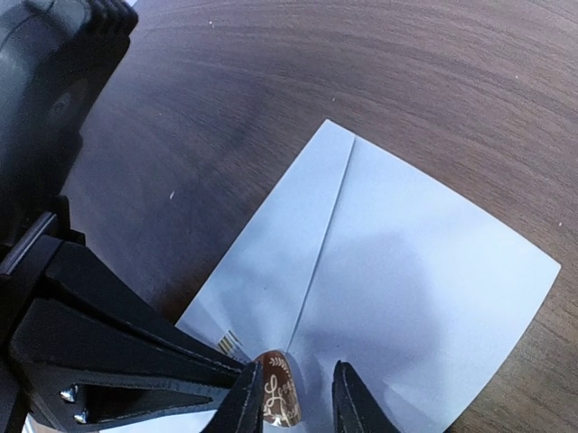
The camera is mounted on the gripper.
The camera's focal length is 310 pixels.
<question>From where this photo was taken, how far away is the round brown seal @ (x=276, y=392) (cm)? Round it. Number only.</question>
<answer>10</answer>
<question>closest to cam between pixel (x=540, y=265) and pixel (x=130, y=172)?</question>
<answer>pixel (x=540, y=265)</answer>
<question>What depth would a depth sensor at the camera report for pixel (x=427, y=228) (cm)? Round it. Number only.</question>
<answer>10</answer>
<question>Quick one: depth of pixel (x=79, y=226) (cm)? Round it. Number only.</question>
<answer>20</answer>
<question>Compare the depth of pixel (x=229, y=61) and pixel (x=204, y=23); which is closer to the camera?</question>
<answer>pixel (x=229, y=61)</answer>
